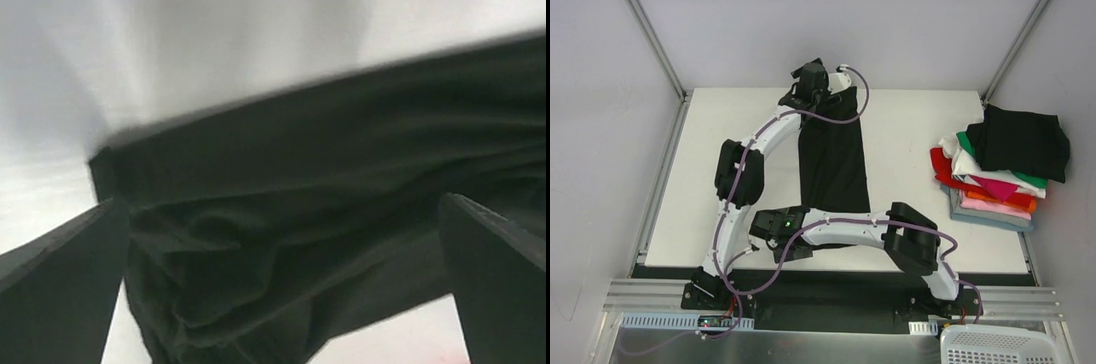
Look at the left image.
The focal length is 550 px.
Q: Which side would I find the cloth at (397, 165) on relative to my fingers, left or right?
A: That's right.
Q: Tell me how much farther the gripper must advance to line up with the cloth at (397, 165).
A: About 4.9 cm.
